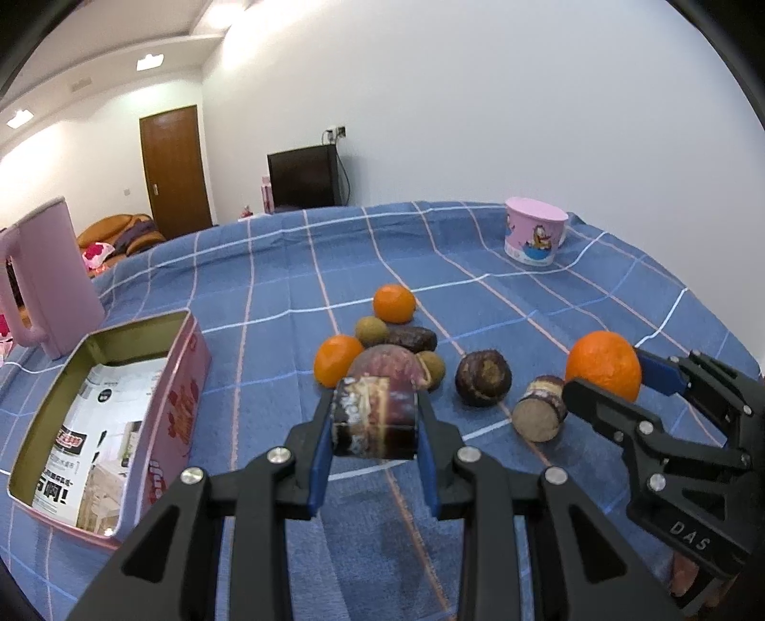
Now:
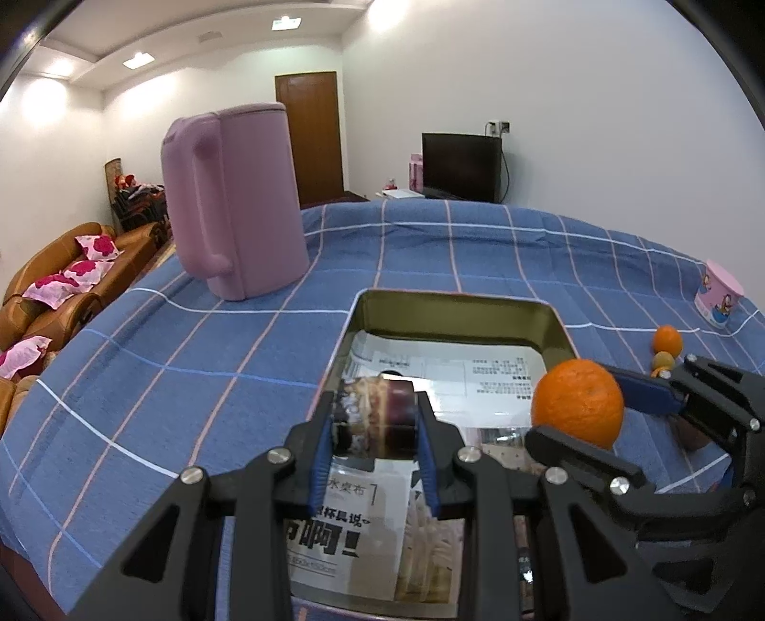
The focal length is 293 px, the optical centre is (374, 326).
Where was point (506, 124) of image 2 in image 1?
[342, 129]
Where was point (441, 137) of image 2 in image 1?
[283, 155]
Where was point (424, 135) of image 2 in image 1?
[269, 156]
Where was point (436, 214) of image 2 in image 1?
[186, 248]
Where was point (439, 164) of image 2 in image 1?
[285, 182]
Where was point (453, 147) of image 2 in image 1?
[295, 162]
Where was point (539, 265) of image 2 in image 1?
[273, 266]
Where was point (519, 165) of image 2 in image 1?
[356, 165]
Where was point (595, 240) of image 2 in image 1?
[343, 221]
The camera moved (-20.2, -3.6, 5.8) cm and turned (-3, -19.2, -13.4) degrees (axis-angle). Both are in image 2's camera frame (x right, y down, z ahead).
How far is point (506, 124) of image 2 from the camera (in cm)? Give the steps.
In image 1: (342, 129)
Lens distortion: too large to triangulate
Depth ≈ 126.2 cm
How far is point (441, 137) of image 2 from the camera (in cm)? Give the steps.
In image 1: (283, 155)
Lens distortion: too large to triangulate
Depth ≈ 161.8 cm
